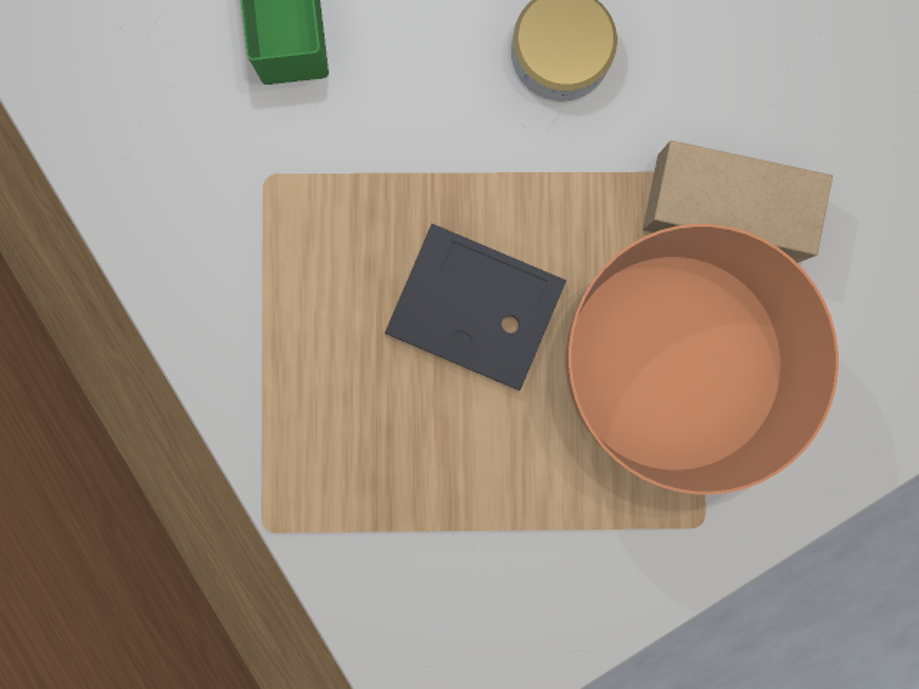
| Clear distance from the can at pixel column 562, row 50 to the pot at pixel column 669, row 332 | 14.2cm |
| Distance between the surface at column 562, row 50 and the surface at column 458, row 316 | 23.1cm |
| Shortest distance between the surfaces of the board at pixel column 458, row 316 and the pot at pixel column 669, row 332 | 1.8cm |
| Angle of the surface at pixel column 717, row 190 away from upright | 90° |
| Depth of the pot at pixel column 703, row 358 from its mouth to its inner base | 9.0cm |
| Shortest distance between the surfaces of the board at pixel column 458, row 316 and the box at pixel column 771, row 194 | 7.8cm |
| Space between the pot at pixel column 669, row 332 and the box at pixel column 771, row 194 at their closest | 0.8cm |
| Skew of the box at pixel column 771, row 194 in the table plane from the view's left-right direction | 12° |
